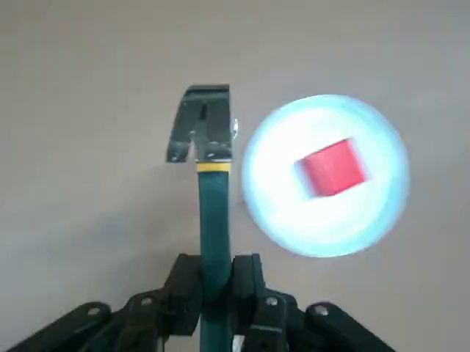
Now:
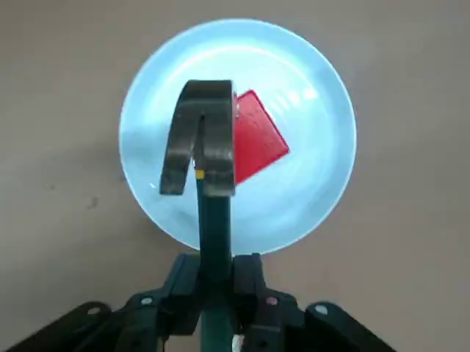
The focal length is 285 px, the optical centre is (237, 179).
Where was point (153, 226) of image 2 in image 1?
[264, 240]
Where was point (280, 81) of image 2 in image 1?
[349, 131]
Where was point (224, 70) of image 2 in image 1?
[312, 125]
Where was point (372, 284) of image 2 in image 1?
[431, 279]
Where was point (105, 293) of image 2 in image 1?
hidden
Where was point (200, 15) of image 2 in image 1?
[294, 92]
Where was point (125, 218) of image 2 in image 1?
[242, 235]
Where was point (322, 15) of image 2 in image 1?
[370, 90]
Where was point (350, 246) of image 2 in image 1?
[410, 248]
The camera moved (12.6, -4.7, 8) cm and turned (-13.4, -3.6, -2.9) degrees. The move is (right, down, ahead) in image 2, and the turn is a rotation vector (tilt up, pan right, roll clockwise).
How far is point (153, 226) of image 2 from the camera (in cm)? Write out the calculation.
Match in image 1: (264, 240)
Lens distortion: small
Without the rotation = (264, 240) rotated by (13.4, 3.6, 2.9) degrees = (280, 174)
Disparity in x = 280 - 153 = 127 px
Pixels from centre = 280 - 237 = 43 px
Depth = (focal length × move right - pixels from centre × move ahead) / disparity = (285 × 12.6 - 43 × 8) / 127 = (3591 - 344) / 127 = 3247 / 127 = 25.6 cm
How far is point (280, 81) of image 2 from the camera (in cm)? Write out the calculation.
Match in image 1: (349, 131)
Lens distortion: small
Without the rotation = (349, 131) rotated by (13.4, 3.6, 2.9) degrees = (383, 63)
Disparity in x = 383 - 280 = 103 px
Pixels from centre = 383 - 237 = 146 px
Depth = (focal length × move right - pixels from centre × move ahead) / disparity = (285 × 12.6 - 146 × 8) / 103 = (3591 - 1168) / 103 = 2423 / 103 = 23.5 cm
